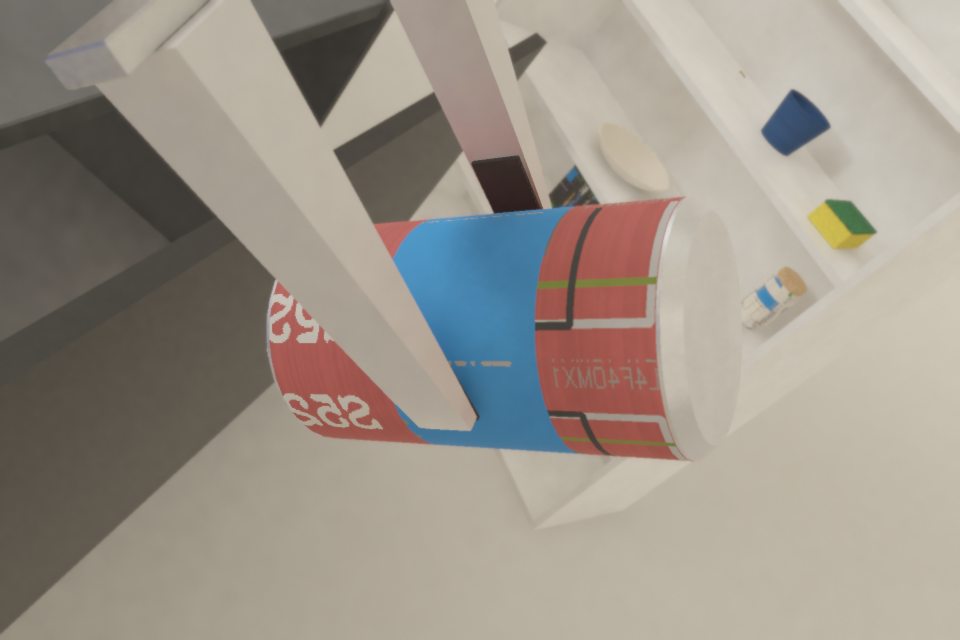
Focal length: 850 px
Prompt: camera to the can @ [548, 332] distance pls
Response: Approx. 198 mm.

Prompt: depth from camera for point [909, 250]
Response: Approx. 1152 mm.

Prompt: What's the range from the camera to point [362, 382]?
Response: Approx. 228 mm.

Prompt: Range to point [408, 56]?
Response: Approx. 2527 mm.

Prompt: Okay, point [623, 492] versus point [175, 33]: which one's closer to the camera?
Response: Point [175, 33].

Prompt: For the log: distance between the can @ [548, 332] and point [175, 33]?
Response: Approx. 102 mm.

